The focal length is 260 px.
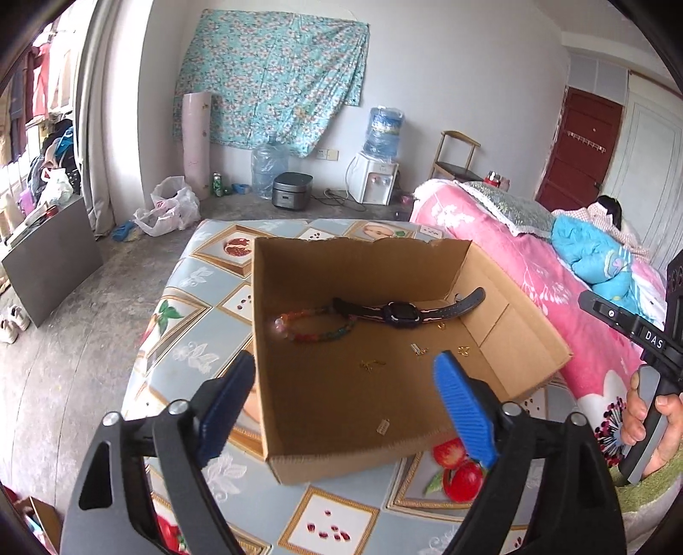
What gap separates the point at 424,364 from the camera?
11.88 inches

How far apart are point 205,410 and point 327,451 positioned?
0.615ft

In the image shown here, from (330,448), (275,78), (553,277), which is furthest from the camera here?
(275,78)

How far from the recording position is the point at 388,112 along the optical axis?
1488mm

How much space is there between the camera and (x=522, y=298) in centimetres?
25.9

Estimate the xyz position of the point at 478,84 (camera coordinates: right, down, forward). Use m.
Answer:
(1.169, -1.738, 1.507)

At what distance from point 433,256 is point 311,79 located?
70.25 inches

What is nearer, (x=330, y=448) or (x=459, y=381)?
(x=459, y=381)

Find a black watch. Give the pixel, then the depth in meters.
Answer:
(401, 315), 0.341 meters

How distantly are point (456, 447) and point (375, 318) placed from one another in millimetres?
193

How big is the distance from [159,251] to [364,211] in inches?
53.15

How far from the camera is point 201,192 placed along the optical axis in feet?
5.09

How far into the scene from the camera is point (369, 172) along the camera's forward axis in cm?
176.6

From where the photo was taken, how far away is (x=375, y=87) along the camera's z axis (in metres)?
1.51

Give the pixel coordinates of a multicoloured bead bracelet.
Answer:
[316, 327]

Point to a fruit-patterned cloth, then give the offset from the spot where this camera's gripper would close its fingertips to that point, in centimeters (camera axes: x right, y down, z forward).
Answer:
(201, 299), offset (-19.4, -1.8, 19.6)

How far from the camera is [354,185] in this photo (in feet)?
6.34

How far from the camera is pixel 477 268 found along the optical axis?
0.33 metres

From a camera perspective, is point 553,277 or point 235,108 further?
point 235,108

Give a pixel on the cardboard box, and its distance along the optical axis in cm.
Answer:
(273, 342), 29.4 cm

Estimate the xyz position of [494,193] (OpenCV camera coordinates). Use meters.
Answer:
(0.511, -0.315, 0.733)
